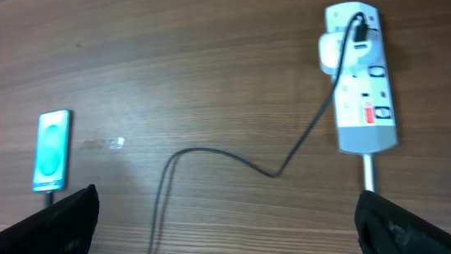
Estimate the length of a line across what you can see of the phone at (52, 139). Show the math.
True size: about 14.4 cm
Edges: (48, 191), (55, 111)
Apparent size = sqrt((55 - 48)^2 + (191 - 111)^2) = 80 px
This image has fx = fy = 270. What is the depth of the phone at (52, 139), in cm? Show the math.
Distance from the camera = focal length * true size / apparent size = 270 * 14.4 / 80 = 48.6 cm
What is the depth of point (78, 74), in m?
0.522
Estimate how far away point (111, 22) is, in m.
0.532
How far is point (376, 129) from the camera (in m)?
0.321
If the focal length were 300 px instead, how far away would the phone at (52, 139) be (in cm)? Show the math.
Distance from the camera = focal length * true size / apparent size = 300 * 14.4 / 80 = 54.0 cm
